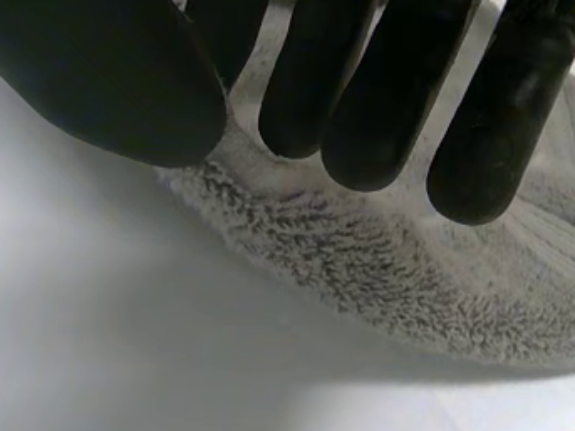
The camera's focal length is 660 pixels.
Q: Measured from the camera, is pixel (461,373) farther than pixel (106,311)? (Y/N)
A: Y.
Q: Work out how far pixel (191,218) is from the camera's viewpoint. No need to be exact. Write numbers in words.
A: Two hundred one millimetres.
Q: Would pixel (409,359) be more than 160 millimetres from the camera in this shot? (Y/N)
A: Y.
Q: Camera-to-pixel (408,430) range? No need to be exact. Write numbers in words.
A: One hundred ninety-five millimetres.
